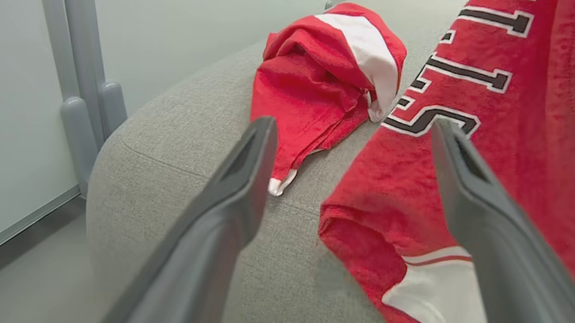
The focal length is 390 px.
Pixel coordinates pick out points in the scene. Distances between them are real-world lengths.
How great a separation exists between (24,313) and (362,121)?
0.546m

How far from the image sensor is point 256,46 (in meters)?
0.577

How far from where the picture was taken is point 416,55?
0.525m

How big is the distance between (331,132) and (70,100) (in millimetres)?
465

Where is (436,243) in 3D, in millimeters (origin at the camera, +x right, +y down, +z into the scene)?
(96, 53, 244)

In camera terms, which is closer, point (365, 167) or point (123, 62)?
point (365, 167)

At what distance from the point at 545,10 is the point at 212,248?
189 millimetres

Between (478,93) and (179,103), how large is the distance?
314mm

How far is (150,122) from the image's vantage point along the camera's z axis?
40.7 cm

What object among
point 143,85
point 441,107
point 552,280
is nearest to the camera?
point 552,280

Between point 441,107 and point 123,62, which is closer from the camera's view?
point 441,107

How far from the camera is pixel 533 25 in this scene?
171 millimetres

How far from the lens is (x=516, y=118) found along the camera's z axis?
191 millimetres

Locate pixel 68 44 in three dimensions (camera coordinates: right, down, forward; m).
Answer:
(-0.321, -0.174, 0.595)

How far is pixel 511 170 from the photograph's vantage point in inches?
7.90

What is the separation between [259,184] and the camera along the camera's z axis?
0.088 metres

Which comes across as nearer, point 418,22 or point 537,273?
point 537,273

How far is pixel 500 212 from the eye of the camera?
2.77 inches

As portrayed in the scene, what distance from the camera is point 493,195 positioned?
7.4cm

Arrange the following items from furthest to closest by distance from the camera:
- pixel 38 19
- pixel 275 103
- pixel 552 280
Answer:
pixel 38 19
pixel 275 103
pixel 552 280

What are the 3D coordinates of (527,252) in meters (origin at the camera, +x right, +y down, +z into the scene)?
(0.041, 0.016, 0.063)

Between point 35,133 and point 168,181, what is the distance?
0.355 metres

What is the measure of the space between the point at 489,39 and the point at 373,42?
5.83 inches
